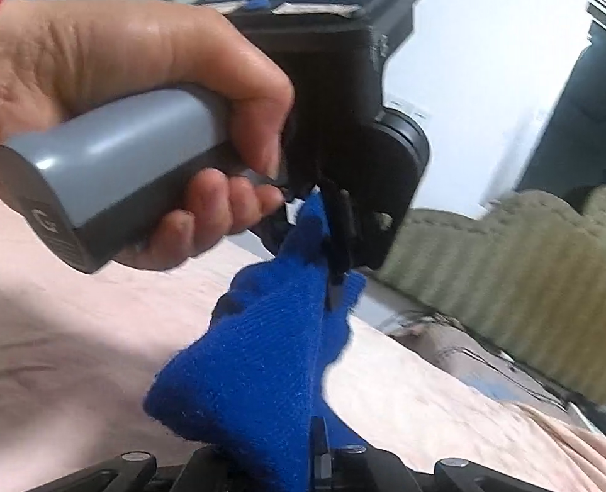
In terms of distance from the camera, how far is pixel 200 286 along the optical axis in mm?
556

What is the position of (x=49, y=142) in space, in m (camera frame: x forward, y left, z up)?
(0.107, 0.065, 0.029)

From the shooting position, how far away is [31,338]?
0.28 meters

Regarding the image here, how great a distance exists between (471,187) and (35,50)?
155.8 cm

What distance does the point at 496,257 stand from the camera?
1475 millimetres

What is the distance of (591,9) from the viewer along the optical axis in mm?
1422

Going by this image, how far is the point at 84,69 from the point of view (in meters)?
0.12

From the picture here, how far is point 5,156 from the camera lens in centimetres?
10.4

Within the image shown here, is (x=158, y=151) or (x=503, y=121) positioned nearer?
(x=158, y=151)

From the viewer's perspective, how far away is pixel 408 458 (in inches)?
15.25

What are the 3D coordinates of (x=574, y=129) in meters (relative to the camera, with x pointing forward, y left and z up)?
(1.514, -1.014, 0.476)

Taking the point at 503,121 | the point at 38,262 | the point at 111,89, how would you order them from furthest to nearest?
1. the point at 503,121
2. the point at 38,262
3. the point at 111,89

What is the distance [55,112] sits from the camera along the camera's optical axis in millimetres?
124

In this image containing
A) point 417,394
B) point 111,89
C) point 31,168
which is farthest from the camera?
point 417,394

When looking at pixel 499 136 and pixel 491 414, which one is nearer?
pixel 491 414

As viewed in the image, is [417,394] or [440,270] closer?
[417,394]

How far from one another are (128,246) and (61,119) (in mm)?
46

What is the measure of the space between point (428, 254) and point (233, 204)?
1.41m

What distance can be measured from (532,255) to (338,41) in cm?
151.2

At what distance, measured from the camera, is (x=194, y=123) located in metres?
0.14

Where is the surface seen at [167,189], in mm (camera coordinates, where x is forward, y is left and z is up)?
(136, 40, 18)

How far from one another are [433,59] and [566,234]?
2.481 feet

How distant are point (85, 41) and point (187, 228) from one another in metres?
0.07
